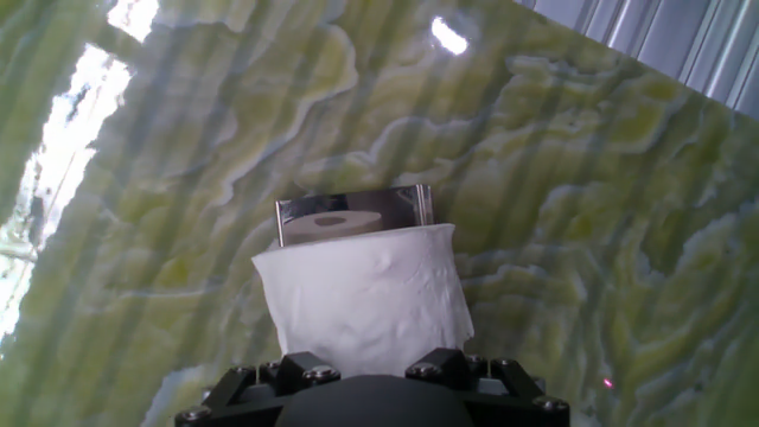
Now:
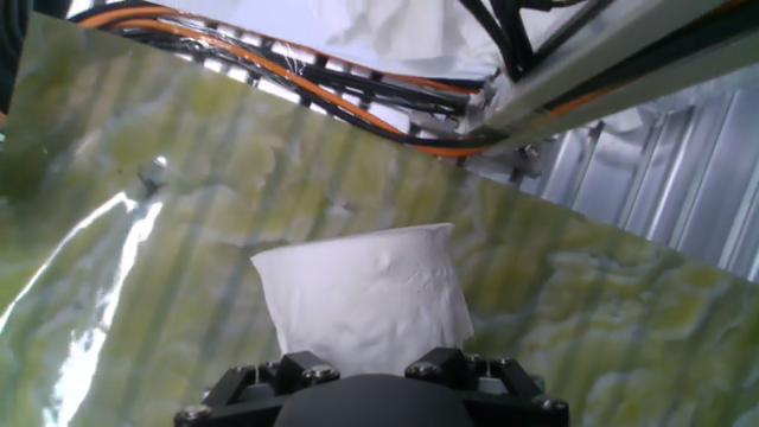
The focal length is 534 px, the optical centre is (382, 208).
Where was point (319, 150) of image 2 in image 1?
out of view
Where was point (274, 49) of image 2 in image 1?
out of view
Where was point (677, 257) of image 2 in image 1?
[637, 67]
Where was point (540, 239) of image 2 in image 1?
[499, 39]
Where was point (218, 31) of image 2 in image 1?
out of view
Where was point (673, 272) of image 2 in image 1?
[632, 82]
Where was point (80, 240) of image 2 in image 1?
out of view
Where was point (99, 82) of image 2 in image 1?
out of view
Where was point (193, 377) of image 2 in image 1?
[117, 170]
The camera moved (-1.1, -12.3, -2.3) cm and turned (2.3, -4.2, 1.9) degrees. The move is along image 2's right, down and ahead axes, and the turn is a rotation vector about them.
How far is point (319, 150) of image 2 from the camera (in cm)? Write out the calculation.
In image 1: out of view, so can't triangulate
Depth by eye ≈ 37.7 cm
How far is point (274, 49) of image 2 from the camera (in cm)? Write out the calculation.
In image 1: out of view, so can't triangulate
Depth by eye ≈ 37.3 cm
